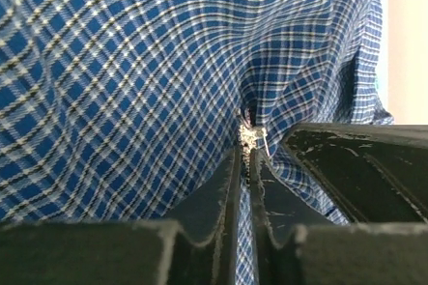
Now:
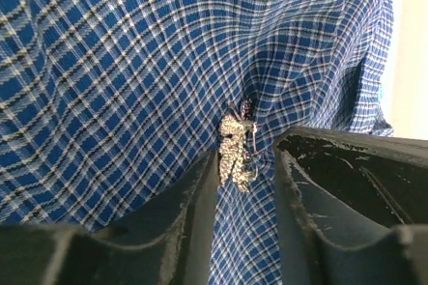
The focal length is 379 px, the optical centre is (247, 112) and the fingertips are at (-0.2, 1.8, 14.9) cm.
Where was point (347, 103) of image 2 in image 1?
[346, 97]
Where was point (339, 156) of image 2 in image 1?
[344, 146]
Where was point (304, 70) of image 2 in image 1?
[302, 71]
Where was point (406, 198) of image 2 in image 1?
[410, 179]
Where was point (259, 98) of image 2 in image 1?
[259, 104]
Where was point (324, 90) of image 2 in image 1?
[323, 88]
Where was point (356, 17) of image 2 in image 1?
[347, 14]
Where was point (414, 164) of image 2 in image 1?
[413, 146]
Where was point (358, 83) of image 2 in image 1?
[354, 76]
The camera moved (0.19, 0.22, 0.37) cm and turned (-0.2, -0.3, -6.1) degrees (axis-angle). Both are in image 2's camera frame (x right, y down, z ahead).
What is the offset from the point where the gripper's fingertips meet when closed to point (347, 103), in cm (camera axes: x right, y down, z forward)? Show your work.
Same point in image 1: (346, 97)
Lens distortion: small
Corrected for the turn = (346, 97) rotated by (0.2, 0.3, 6.1) degrees = (349, 106)
Parallax in y = 106 - 103 = 3 px, too small to triangulate
Depth by eye ≈ 28.8 cm
Right of the camera = (x - centre x) × depth / focal length = (347 - 247) × 28.8 / 379 = 7.6 cm
Down from the camera = (y - centre y) × depth / focal length = (103 - 112) × 28.8 / 379 = -0.7 cm
From the fingertips = (right, down, depth) - fingertips = (7.6, -0.7, 28.8) - (-0.2, 1.8, 14.9) = (7.8, -2.5, 13.9) cm
If I closed now, would that point be between the fingertips? no
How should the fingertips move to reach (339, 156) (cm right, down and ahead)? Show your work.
Same point in image 1: (344, 146)
Lens distortion: small
Corrected for the turn = (344, 146) rotated by (0.2, 0.3, 6.1) degrees = (342, 155)
Parallax in x = 342 - 339 = 3 px, too small to triangulate
Depth by eye ≈ 15.6 cm
Right of the camera = (x - centre x) × depth / focal length = (339 - 247) × 15.6 / 379 = 3.8 cm
Down from the camera = (y - centre y) × depth / focal length = (156 - 112) × 15.6 / 379 = 1.8 cm
From the fingertips = (right, down, depth) - fingertips = (3.8, 1.8, 15.6) - (-0.2, 1.8, 14.9) = (4.0, 0.0, 0.7) cm
If I closed now, would that point be between the fingertips? maybe
